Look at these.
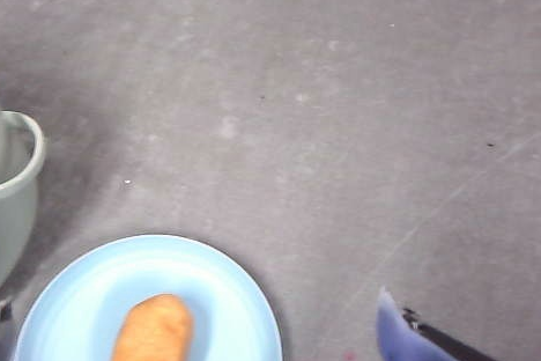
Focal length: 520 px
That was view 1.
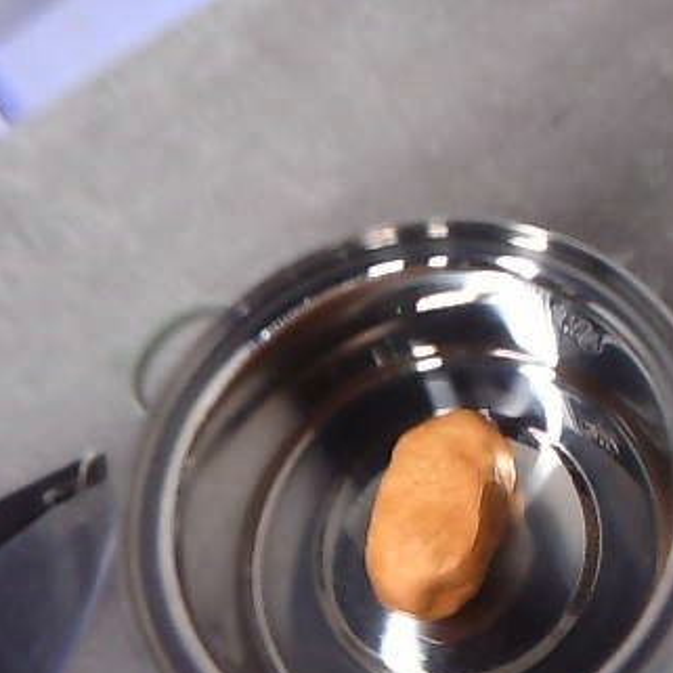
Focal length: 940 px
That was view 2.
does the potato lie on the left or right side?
right

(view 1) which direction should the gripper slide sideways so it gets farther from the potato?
right

